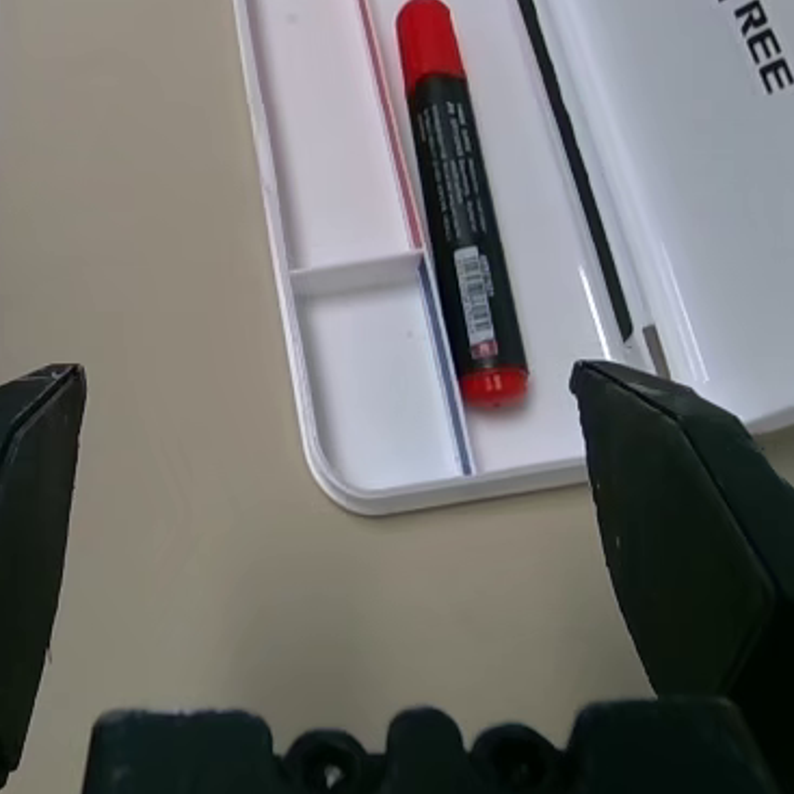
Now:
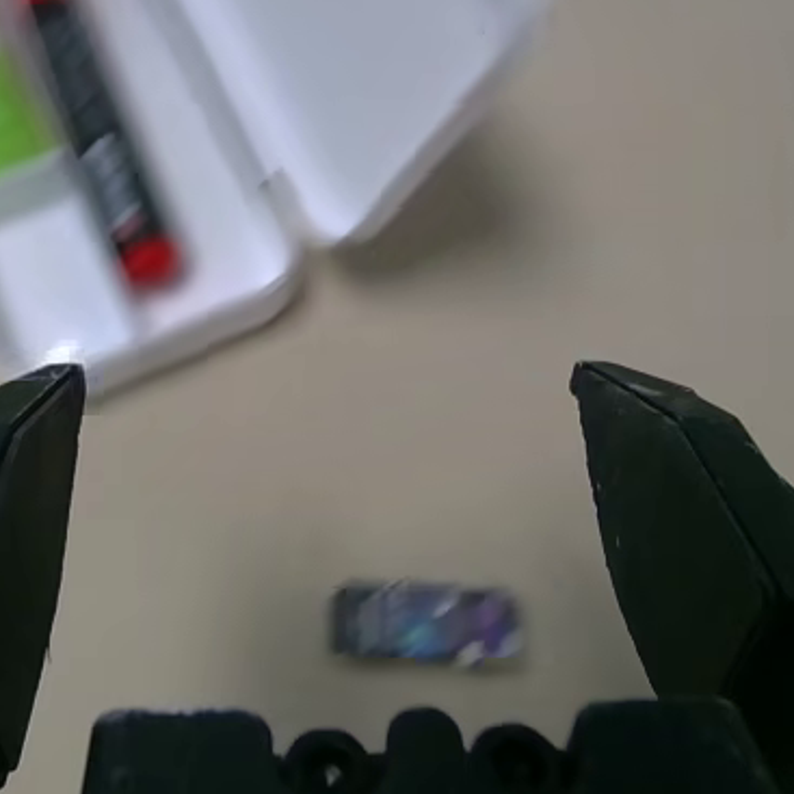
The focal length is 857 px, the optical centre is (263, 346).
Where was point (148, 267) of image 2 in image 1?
[491, 394]
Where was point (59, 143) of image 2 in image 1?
[419, 238]
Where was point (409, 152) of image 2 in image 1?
out of view
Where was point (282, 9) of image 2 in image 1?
[710, 157]
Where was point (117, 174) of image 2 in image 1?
[476, 291]
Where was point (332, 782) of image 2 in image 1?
on the gripper
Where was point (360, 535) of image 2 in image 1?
hidden
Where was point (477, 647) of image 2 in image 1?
out of view
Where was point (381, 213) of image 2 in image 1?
[785, 416]
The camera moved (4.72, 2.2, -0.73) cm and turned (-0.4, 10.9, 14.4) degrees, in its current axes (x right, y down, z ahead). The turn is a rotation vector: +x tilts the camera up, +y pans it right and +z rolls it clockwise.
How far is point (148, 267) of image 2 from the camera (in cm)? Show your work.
Match in image 1: (491, 394)
Lens distortion: small
With the camera's turn undone = (491, 394) rotated by (0.4, -10.9, -14.4) degrees = (328, 350)
Parallax in x = 328 − 148 = 180 px
Pixels from centre = 328 − 263 = 65 px
Depth = (focal length × move right − pixels from centre × move ahead) ÷ parallax = (857 × 4.72 − 65 × (-0.73)) ÷ 180 = (4045.04 − (-47.45)) ÷ 180 = 4092.49 ÷ 180 = 22.7 cm
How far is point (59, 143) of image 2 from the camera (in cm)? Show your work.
Match in image 1: (419, 238)
Lens distortion: small
With the camera's turn undone = (419, 238) rotated by (0.4, -10.9, -14.4) degrees = (224, 219)
Parallax in x = 224 − 59 = 165 px
Pixels from centre = 224 − 263 = -39 px
Depth = (focal length × move right − pixels from centre × move ahead) ÷ parallax = (857 × 4.72 − (-39) × (-0.73)) ÷ 165 = (4045.04 − 28.47) ÷ 165 = 4016.57 ÷ 165 = 24.3 cm
